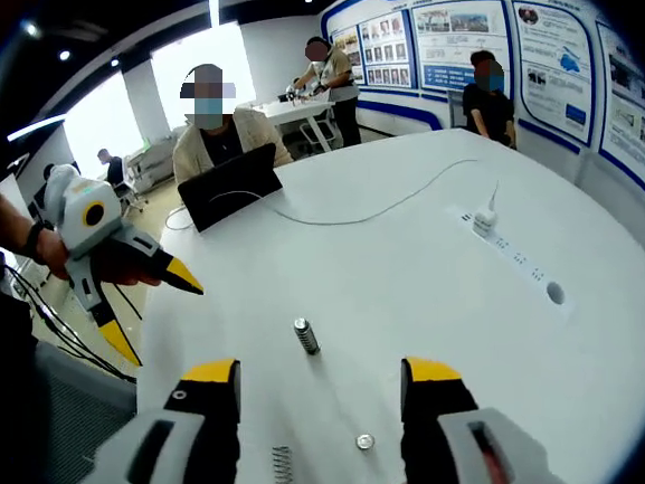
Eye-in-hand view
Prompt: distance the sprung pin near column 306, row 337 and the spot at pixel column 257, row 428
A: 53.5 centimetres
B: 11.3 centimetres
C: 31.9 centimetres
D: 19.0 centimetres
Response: B

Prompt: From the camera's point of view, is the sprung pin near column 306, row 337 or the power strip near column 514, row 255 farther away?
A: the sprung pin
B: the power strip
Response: B

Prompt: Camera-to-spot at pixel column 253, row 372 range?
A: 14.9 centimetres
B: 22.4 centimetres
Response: B

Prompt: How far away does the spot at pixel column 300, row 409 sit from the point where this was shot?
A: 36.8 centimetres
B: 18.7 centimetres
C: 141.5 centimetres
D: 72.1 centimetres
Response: B

